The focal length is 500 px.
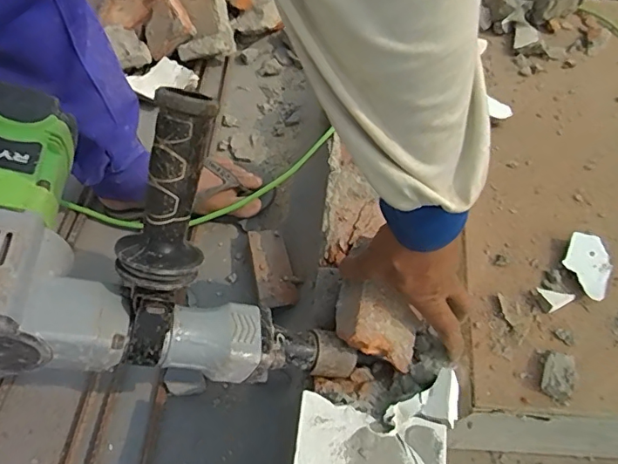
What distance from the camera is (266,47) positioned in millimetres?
928

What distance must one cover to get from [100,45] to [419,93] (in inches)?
17.48

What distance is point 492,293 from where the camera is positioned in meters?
0.793

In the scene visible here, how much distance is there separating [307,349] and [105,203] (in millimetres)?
441

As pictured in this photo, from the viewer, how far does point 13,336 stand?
331 millimetres

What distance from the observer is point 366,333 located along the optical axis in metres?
0.435

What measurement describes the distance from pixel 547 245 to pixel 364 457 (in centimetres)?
58.9

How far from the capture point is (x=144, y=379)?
62.7 centimetres

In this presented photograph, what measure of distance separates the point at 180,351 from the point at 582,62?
1028 millimetres

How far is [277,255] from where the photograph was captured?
0.684 m

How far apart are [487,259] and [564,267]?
117 millimetres

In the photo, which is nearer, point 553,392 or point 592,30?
point 553,392

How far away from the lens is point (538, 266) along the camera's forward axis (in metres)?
0.817

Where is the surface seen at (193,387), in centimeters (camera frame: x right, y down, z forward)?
(-14.0, 18.9, 60.8)

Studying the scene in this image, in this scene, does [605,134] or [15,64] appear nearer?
[15,64]

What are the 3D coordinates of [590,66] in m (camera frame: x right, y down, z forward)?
(0.579, -0.340, 1.042)

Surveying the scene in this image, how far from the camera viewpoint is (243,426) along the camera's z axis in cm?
59.1

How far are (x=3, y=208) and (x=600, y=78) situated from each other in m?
1.086

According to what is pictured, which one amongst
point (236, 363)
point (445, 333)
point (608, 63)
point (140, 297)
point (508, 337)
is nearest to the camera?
point (140, 297)

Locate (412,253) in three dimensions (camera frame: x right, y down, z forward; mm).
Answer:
(82, 17, 399)

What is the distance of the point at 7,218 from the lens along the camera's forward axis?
0.364m

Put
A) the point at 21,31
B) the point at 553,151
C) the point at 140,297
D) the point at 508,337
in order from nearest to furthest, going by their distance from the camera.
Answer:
1. the point at 140,297
2. the point at 21,31
3. the point at 508,337
4. the point at 553,151
